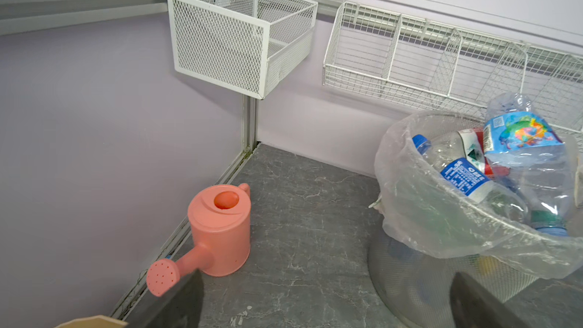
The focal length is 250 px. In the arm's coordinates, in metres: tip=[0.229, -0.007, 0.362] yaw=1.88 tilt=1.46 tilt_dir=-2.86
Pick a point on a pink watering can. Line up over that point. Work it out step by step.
Pink watering can: at (218, 210)
Where the gripper would land: below the image
Error right in the image ≈ -0.117 m
Error up in the image ≈ 0.226 m
Image right, in the arm's axes = (cos(yaw), sin(yaw)) = (cos(1.88), sin(1.88)) = (-0.304, 0.953)
Image up, in the arm's axes = (-sin(yaw), cos(yaw)) = (-0.953, -0.304)
Move = error right · image right + error up · image up = -0.117 · (-0.304, 0.953) + 0.226 · (-0.953, -0.304) = (-0.180, -0.180) m
Goal = tip + move = (0.229, -0.007) + (-0.180, -0.180) = (0.049, -0.187) m
Distance to move = √((-0.180)² + (-0.180)²) = 0.255 m
Lined up already (within 0.02 m)? 0.255 ≥ 0.02, so no
